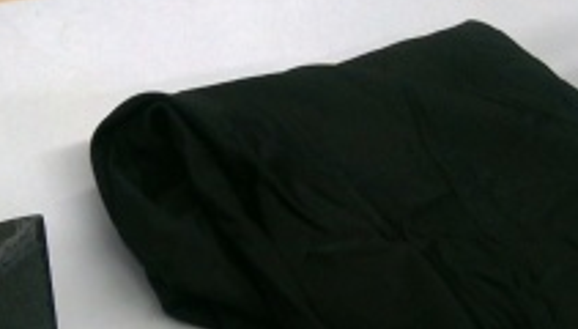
**distance from camera to the spot at (562, 201)?**
0.225 meters.

**Can you tell me whether the spot at (97, 37) or the spot at (108, 228) is closer to the camera?**
The spot at (108, 228).

**Distance of the spot at (562, 201) relative to the spot at (280, 119)?**
0.112 meters.

**Tell me how far into the scene the spot at (256, 56) sits, measured from the camera.**
0.257 meters.

**Estimate how far from the lens the spot at (280, 119) is.**
0.209 meters.

**Report the depth value at the spot at (461, 67).**
0.261 meters.

**Can you tell how far the spot at (157, 171) is from the camera?**
0.174 meters.

